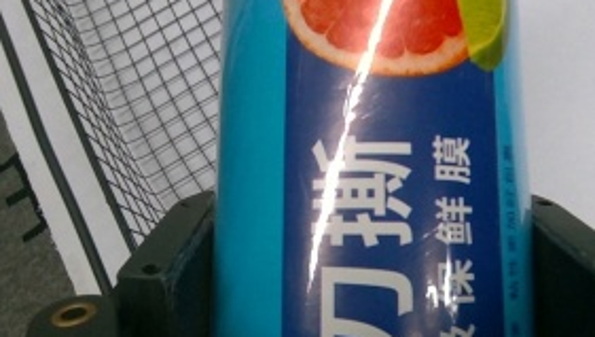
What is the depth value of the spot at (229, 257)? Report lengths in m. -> Approx. 0.073 metres
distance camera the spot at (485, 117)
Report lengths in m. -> Approx. 0.070 metres
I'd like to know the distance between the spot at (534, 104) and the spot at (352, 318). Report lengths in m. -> Approx. 0.239 metres
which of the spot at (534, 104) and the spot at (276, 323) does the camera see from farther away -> The spot at (534, 104)
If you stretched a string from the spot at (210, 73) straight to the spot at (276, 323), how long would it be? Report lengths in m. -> Approx. 0.251 metres
